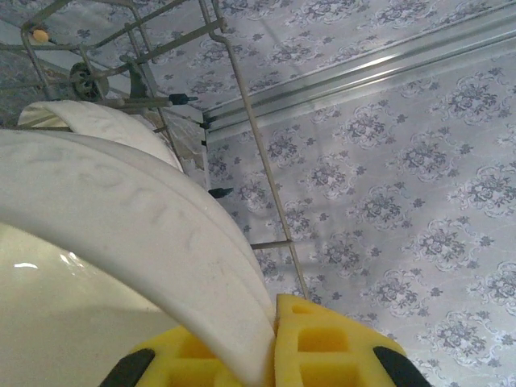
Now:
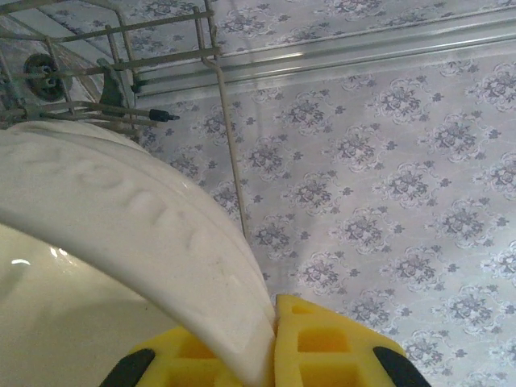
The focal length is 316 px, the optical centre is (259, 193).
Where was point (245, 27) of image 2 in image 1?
[292, 55]
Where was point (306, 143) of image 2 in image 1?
[369, 157]
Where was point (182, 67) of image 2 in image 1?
[243, 100]
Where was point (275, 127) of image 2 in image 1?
[335, 145]
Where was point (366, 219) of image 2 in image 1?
[444, 232]
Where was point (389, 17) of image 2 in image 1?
[442, 15]
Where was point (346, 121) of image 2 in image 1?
[409, 129]
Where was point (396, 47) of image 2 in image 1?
[458, 44]
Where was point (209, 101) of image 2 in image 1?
[270, 128]
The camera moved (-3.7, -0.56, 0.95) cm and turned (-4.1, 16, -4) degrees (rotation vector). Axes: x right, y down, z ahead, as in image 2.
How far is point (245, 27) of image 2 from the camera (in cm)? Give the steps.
Match in image 1: (292, 55)
Lens distortion: small
Corrected for the turn = (292, 55) rotated by (4.1, -16, 4) degrees = (214, 26)
Parallax in x = 214 − 245 = -31 px
Pixels from centre = 214 − 259 = -45 px
Depth = (focal length × move right − pixels from centre × move ahead) / parallax = (316 × (-3.7) − (-45) × 0.95) / (-31) = (-1169.2 − (-42.75)) / (-31) = -1126.45 / (-31) = 36.3 cm
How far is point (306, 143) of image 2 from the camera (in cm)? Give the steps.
Match in image 1: (369, 157)
Lens distortion: small
Corrected for the turn = (369, 157) rotated by (4.1, -16, 4) degrees = (280, 141)
Parallax in x = 280 − 306 = -26 px
Pixels from centre = 280 − 259 = 21 px
Depth = (focal length × move right − pixels from centre × move ahead) / parallax = (316 × (-3.7) − 21 × 0.95) / (-26) = (-1169.2 − 19.95) / (-26) = -1189.15 / (-26) = 45.7 cm
